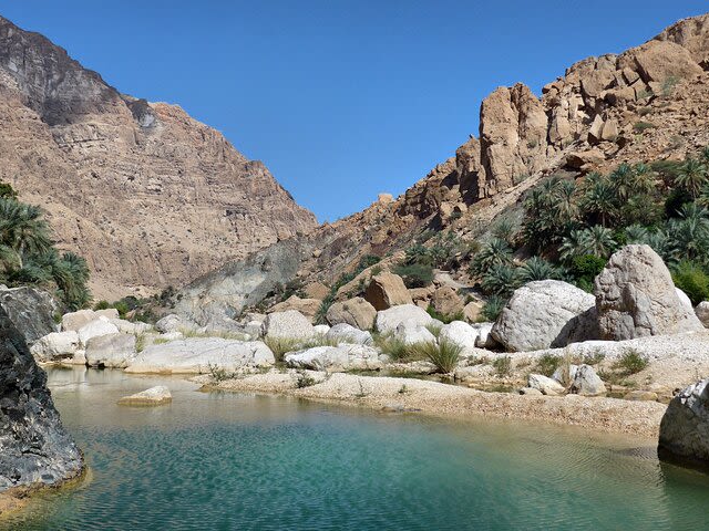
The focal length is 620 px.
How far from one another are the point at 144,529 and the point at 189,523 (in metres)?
0.37

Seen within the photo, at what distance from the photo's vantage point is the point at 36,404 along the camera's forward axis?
6313 mm

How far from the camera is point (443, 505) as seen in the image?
5955 mm

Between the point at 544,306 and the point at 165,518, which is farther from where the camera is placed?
the point at 544,306

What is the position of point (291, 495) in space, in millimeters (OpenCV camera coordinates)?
(-627, 2305, 6223)

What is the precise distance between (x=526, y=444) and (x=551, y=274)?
25172mm

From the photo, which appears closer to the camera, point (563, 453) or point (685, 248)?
point (563, 453)

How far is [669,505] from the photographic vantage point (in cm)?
591

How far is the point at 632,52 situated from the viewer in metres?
61.9

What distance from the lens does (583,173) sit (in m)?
50.0

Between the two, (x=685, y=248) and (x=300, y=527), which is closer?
(x=300, y=527)

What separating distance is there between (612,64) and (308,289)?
40521mm

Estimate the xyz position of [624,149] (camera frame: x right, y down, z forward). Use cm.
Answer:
(2205, -946, 5053)

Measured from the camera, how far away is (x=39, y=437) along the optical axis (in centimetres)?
617

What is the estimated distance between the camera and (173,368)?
18.6 m

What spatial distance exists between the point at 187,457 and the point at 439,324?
1745 cm

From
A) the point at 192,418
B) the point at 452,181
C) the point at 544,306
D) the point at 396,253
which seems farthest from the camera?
the point at 452,181

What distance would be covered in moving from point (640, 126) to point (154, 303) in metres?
47.6

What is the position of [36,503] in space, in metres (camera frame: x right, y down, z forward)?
(-2.88, 2.16, 5.63)

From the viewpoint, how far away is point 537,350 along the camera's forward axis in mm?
18008

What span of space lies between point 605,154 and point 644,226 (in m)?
14.8

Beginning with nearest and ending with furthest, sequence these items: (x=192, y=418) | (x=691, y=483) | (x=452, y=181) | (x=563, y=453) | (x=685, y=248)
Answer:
(x=691, y=483) → (x=563, y=453) → (x=192, y=418) → (x=685, y=248) → (x=452, y=181)

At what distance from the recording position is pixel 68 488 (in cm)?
613
